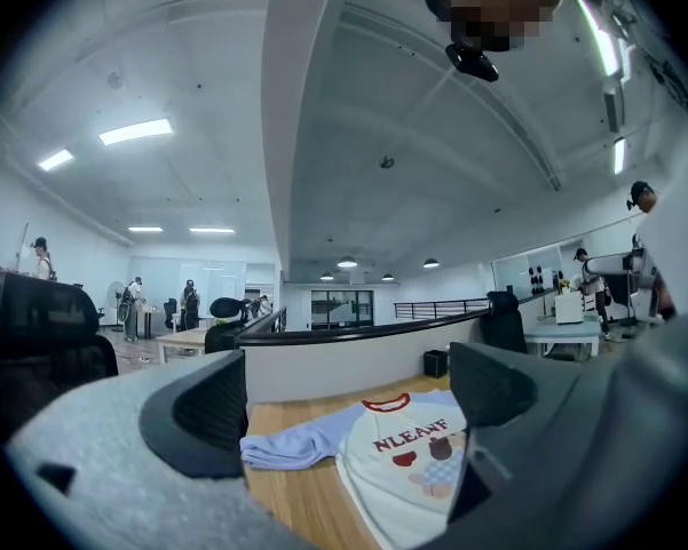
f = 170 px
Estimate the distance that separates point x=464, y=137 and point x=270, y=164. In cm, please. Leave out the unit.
294.8
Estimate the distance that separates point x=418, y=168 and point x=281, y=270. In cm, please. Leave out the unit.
450.7
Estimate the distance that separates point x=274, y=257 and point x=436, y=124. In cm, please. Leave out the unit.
504.7
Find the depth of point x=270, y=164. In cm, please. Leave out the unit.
110.8
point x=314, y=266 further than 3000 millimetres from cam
Yes
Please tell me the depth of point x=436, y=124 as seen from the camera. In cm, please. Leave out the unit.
180.7
